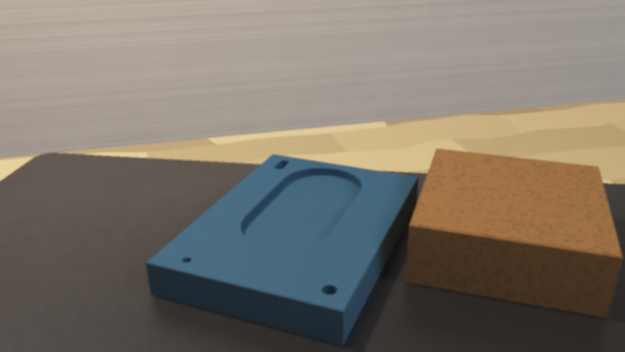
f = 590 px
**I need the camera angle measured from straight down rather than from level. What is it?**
65 degrees

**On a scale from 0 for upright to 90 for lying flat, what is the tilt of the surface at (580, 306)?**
0 degrees

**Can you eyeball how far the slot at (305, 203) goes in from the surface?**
0.005 m

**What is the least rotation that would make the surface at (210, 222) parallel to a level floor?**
0 degrees

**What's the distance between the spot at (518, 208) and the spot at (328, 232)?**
0.092 m

